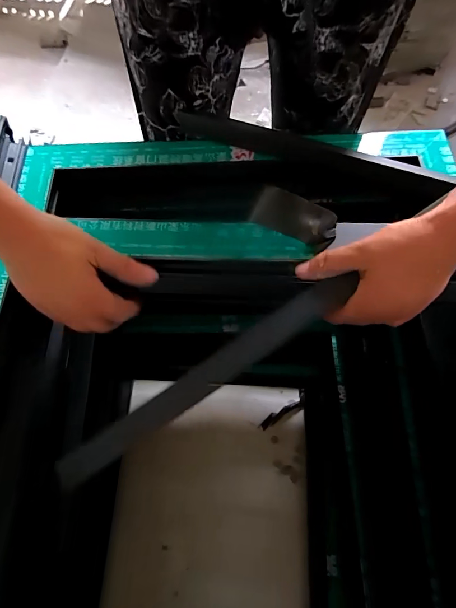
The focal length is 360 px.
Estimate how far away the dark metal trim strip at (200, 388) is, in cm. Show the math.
Edges: (59, 479), (359, 274)
Real span ~ 31.7 cm
Apparent span = sqrt((359 - 59)**2 + (479 - 274)**2) = 363 px
Distance = focal length * real span / apparent span = 360 * 31.7 / 363 = 31.4 cm
